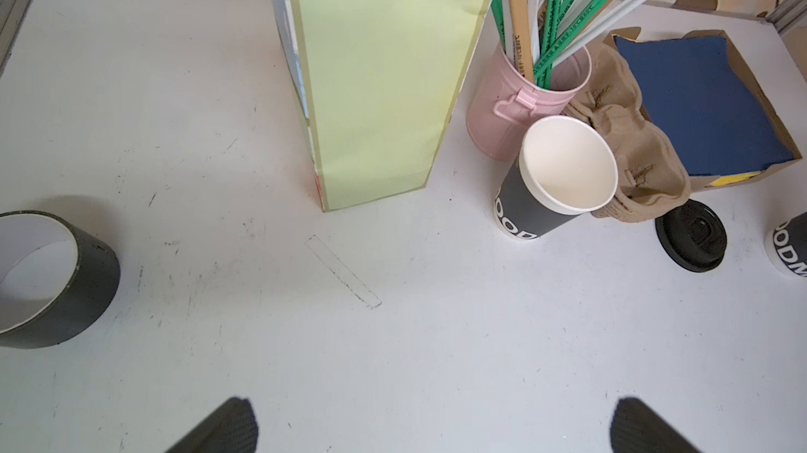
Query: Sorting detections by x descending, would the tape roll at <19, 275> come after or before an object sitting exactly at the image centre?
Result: after
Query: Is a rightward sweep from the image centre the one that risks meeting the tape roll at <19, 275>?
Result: no
